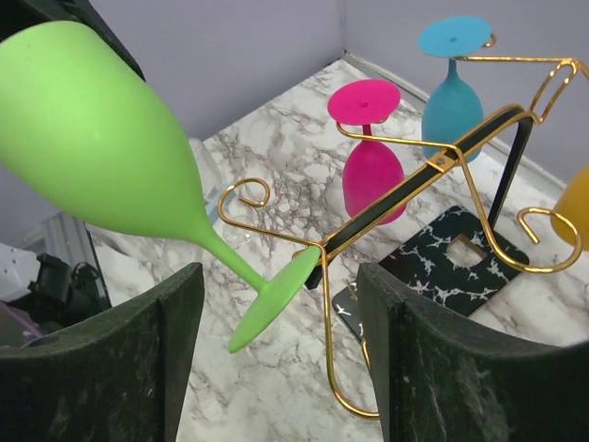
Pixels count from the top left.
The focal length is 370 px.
depth of the spot at <496, 174> About 625 millimeters.
Determine whether the spot at <516, 240> is positioned farther from the camera than the spot at <164, 201>. True or false? True.
Looking at this photo, is the spot at <272, 302> farther from the camera than the spot at <266, 221>? True or false? False.
From where the camera is, is the spot at <265, 334> the more distant one compared to the spot at <69, 243>? True or false? False.
Straight-line distance, the spot at <164, 201> to the spot at <516, 240>? About 545 millimeters.
How far would I have to move to get from the spot at <265, 334> to the spot at <69, 243> in a straight line? About 494 millimeters.
